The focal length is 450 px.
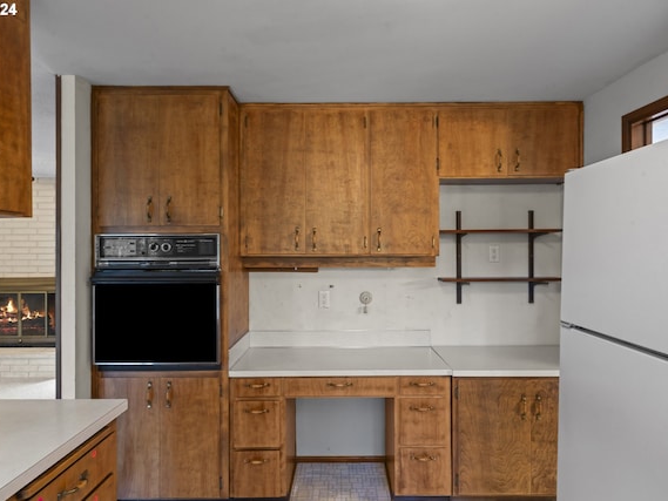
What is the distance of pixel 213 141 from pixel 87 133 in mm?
663

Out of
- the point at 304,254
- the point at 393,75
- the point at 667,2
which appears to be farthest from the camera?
the point at 304,254

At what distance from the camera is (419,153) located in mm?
2740

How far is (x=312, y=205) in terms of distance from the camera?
9.00 feet

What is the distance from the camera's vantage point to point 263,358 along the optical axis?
9.04ft

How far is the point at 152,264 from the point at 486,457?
210 cm

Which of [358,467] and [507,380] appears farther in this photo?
[358,467]

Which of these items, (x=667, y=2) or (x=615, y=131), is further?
(x=615, y=131)

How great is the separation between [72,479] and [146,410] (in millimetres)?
1148

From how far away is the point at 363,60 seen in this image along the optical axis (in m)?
2.13

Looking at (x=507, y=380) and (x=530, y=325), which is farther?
(x=530, y=325)

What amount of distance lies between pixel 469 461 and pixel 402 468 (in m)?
0.37

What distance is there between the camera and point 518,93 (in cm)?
258

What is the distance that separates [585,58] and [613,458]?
179 cm

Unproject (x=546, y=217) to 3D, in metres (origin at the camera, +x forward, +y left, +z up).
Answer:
(3.02, -1.43, 0.22)

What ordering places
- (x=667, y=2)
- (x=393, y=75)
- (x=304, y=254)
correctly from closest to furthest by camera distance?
(x=667, y=2) → (x=393, y=75) → (x=304, y=254)

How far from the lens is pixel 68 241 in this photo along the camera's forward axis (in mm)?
2331

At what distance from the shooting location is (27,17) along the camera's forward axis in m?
1.52

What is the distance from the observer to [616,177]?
1.22 m

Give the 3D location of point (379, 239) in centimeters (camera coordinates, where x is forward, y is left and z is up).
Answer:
(274, -28, 6)

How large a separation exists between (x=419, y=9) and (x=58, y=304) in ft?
7.17

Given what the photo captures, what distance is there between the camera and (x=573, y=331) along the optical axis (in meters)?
1.44

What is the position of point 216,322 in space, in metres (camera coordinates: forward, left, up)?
(2.44, 0.63, -0.39)
